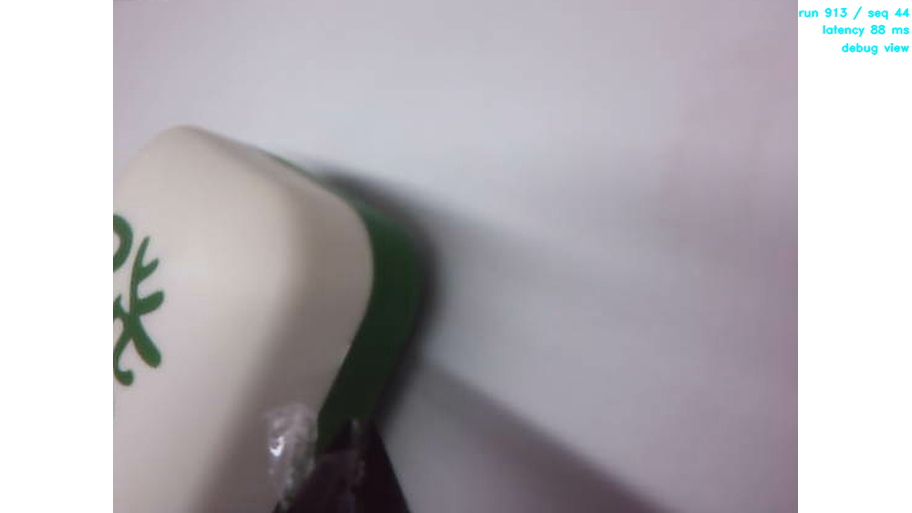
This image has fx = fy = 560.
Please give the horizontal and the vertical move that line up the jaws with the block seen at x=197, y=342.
left by 3.2cm, up by 0.5cm
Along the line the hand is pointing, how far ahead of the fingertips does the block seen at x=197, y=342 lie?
approximately 1.6cm
